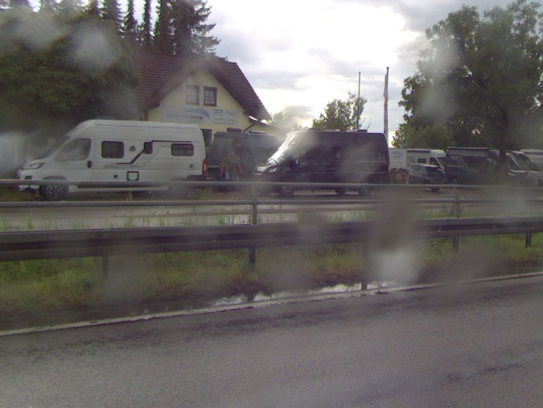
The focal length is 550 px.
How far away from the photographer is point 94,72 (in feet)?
67.3

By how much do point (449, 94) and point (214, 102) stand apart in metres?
14.4

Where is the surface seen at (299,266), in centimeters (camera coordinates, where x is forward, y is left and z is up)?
(784, -41, -85)

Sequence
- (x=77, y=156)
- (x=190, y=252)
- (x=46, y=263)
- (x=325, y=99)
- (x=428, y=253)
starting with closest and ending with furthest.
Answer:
(x=46, y=263) < (x=190, y=252) < (x=428, y=253) < (x=77, y=156) < (x=325, y=99)

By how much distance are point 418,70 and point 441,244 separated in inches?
880

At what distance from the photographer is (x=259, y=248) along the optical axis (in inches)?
357

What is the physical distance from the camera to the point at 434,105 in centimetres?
2856

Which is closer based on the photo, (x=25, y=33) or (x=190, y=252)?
(x=190, y=252)

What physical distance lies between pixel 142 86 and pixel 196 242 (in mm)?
27581

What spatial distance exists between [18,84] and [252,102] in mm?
17945

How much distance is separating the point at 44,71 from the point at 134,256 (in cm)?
1408

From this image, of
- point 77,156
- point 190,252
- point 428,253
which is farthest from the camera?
point 77,156

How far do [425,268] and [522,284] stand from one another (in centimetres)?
286

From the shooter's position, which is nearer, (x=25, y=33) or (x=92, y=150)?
(x=92, y=150)

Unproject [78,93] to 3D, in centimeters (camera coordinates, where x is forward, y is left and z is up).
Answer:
(2043, 700, 387)

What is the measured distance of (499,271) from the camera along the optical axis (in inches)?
327

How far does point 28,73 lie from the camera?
19.8 meters

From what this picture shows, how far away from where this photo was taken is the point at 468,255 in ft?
29.8

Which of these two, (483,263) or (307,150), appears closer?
(483,263)

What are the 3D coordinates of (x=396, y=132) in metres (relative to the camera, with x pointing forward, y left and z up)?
(57.59, -13.38, 7.34)

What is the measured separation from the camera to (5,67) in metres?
19.5

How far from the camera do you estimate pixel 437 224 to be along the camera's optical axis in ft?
30.1

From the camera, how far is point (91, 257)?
791 centimetres
